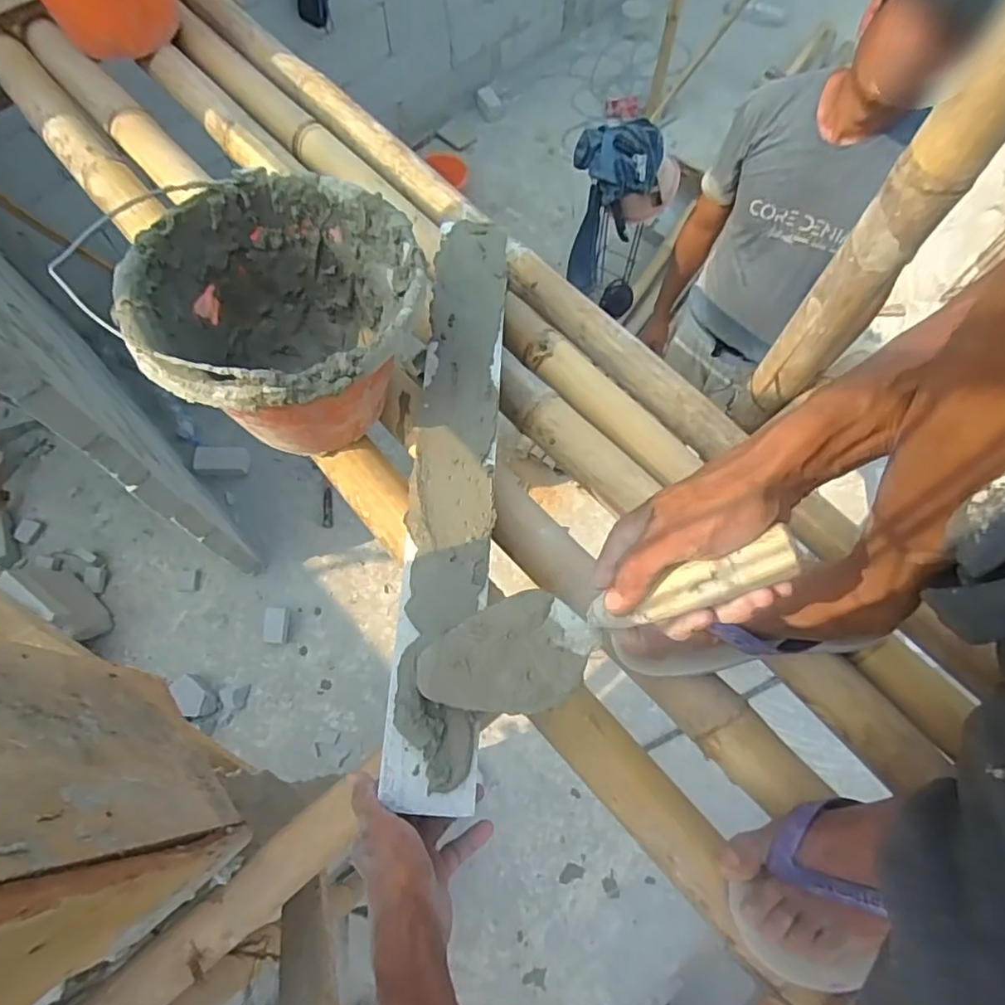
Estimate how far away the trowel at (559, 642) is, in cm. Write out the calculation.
Edges: (427, 699), (790, 535)
Physical span ≈ 27.0 cm
Span in the image = √((790 − 427)² + (699 − 535)²) = 398 px
Focal length ≈ 600 px
Depth = focal length × physical span ÷ span in the image = 600 × 27.0 ÷ 398 = 40.7 cm
